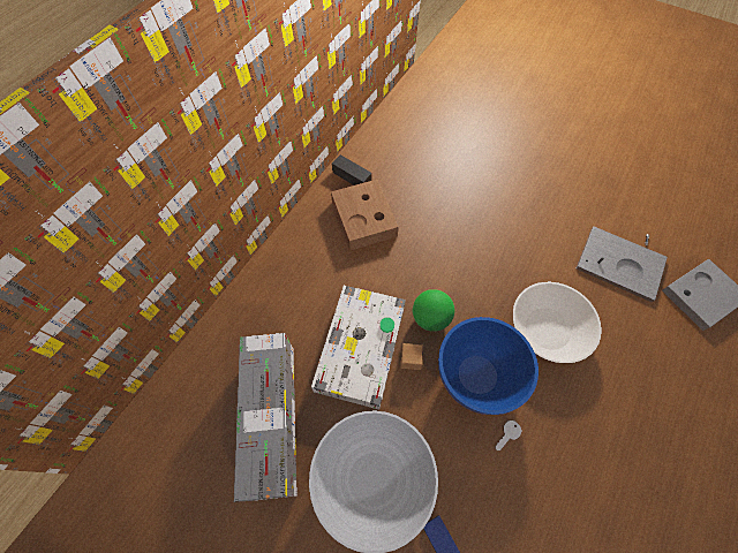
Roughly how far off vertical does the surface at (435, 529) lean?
Around 89°.
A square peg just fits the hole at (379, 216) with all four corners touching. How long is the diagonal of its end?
Around 0.02 m.
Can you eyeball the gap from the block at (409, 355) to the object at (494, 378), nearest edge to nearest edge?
Around 0.03 m.
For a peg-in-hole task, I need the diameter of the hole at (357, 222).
Around 0.03 m.
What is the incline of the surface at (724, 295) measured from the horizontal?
Around 0°.
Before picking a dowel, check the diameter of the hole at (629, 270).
Around 0.05 m.
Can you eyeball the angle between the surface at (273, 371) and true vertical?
Around 90°.
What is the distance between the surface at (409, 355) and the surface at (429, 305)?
Around 0.08 m.
